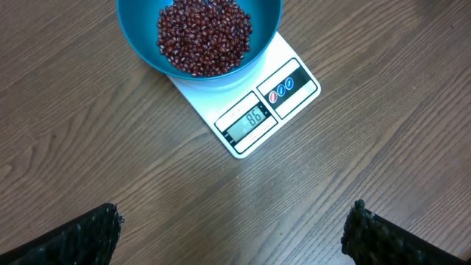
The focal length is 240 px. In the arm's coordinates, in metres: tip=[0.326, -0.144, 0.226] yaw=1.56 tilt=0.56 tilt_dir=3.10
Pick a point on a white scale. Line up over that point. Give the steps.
White scale: pixel (247, 102)
Spot straight below the gripper: (231, 176)
Offset right in the image ≈ 0.020 m
Offset up in the image ≈ 0.097 m
Image right, in the arm's axes = (cos(yaw), sin(yaw)) = (cos(1.56), sin(1.56)) = (0.011, 1.000)
Image up, in the arm's axes = (-sin(yaw), cos(yaw)) = (-1.000, 0.011)
Move = offset right × image right + offset up × image up = 0.020 × (0.011, 1.000) + 0.097 × (-1.000, 0.011) = (-0.097, 0.021) m
Target = tip + move = (0.326, -0.144) + (-0.097, 0.021) = (0.229, -0.123) m
Distance to move = √((-0.097)² + 0.021²) = 0.099 m
Already lined up (within 0.02 m)? 0.099 ≥ 0.02, so no
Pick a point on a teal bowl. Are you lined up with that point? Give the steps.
Teal bowl: pixel (137, 11)
Spot straight below the gripper: (231, 176)
Offset right in the image ≈ -0.106 m
Offset up in the image ≈ 0.183 m
Image right, in the arm's axes = (cos(yaw), sin(yaw)) = (cos(1.56), sin(1.56)) = (0.011, 1.000)
Image up, in the arm's axes = (-sin(yaw), cos(yaw)) = (-1.000, 0.011)
Move = offset right × image right + offset up × image up = -0.106 × (0.011, 1.000) + 0.183 × (-1.000, 0.011) = (-0.184, -0.104) m
Target = tip + move = (0.326, -0.144) + (-0.184, -0.104) = (0.142, -0.248) m
Distance to move = √((-0.184)² + (-0.104)²) = 0.211 m
Lined up (within 0.02 m)? 0.211 ≥ 0.02, so no
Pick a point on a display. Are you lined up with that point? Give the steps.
Display: pixel (251, 120)
Spot straight below the gripper: (231, 176)
Offset right in the image ≈ 0.025 m
Offset up in the image ≈ 0.074 m
Image right, in the arm's axes = (cos(yaw), sin(yaw)) = (cos(1.56), sin(1.56)) = (0.011, 1.000)
Image up, in the arm's axes = (-sin(yaw), cos(yaw)) = (-1.000, 0.011)
Move = offset right × image right + offset up × image up = 0.025 × (0.011, 1.000) + 0.074 × (-1.000, 0.011) = (-0.074, 0.026) m
Target = tip + move = (0.326, -0.144) + (-0.074, 0.026) = (0.252, -0.118) m
Distance to move = √((-0.074)² + 0.026²) = 0.078 m
Lined up (within 0.02 m)? 0.078 ≥ 0.02, so no
